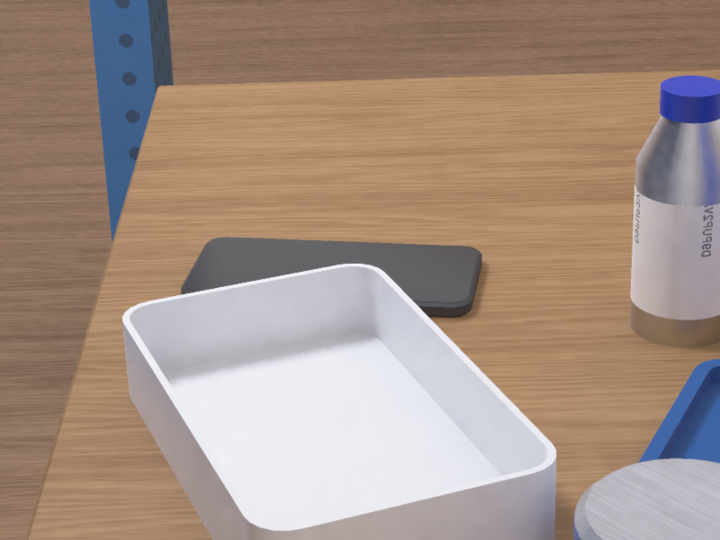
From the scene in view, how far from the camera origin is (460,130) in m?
1.150

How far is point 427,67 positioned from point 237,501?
259.1 cm

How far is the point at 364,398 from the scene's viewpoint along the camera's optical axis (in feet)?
2.728

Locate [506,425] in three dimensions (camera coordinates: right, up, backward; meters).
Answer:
(0.061, -0.064, -0.752)

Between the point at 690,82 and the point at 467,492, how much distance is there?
0.852ft

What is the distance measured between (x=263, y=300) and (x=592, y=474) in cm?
18.8

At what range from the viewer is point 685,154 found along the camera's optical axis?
83.8 centimetres

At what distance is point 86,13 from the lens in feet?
11.775

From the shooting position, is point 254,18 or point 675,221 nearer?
point 675,221

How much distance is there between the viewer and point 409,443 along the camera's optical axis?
0.794 metres

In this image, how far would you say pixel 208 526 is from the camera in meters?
0.738

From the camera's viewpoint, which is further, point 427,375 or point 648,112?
point 648,112

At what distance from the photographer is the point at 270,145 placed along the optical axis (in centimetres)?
113.5

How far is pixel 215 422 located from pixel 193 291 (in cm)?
12.8

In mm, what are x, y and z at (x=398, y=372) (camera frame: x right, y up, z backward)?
(18, -48, -853)

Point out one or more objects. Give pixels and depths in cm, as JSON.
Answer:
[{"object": "bottle", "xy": [679, 219], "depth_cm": 84.6}]

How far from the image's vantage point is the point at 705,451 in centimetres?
78.0

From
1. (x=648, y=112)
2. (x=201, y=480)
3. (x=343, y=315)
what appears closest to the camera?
(x=201, y=480)
